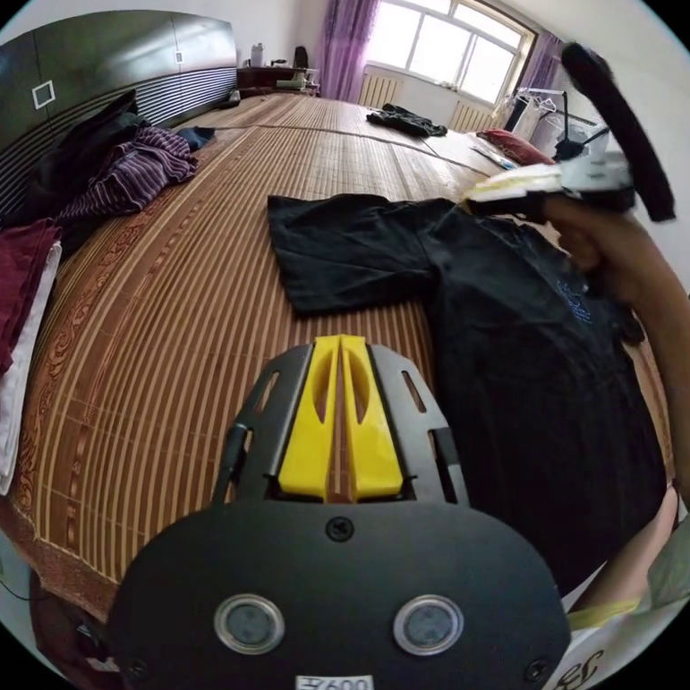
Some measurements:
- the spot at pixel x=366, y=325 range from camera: 11.9 inches
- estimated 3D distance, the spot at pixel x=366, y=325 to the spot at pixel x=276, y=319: 4.2 inches
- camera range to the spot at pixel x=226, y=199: 15.2 inches
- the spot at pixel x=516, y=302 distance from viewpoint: 14.5 inches
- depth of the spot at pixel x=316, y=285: 12.3 inches
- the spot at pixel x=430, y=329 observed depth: 12.6 inches
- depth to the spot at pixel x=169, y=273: 11.1 inches
